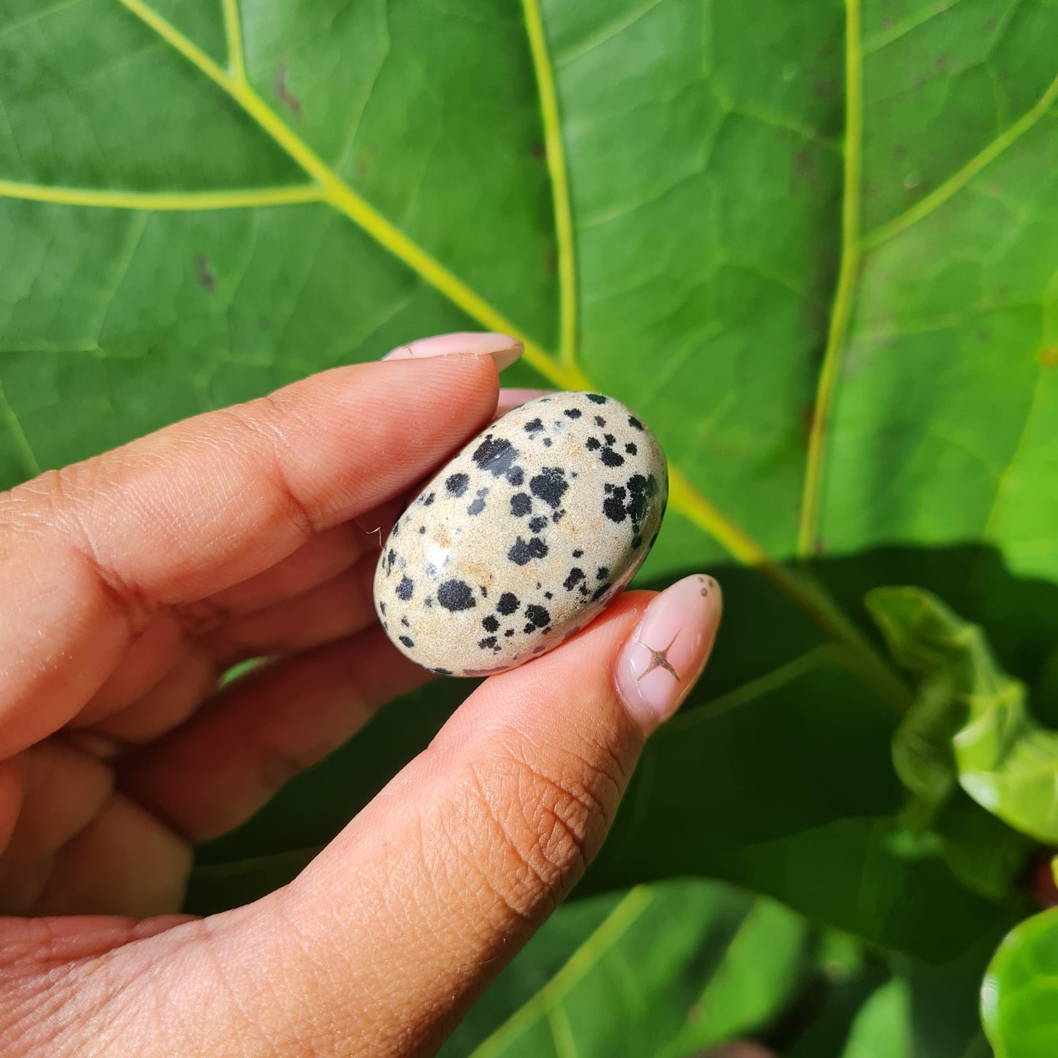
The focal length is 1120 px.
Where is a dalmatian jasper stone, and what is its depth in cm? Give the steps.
Location: (523, 537)
Opposite edges: (400, 649), (641, 425)
Size in the image = sqrt((641 - 400)**2 + (649 - 425)**2) = 329 px
Physical size ~ 3.2 cm
Depth = focal length * physical size / size in the image = 1120 * 3.2 / 329 = 10.9 cm
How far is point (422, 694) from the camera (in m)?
0.148
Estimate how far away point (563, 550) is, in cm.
10.7
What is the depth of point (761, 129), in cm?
12.4
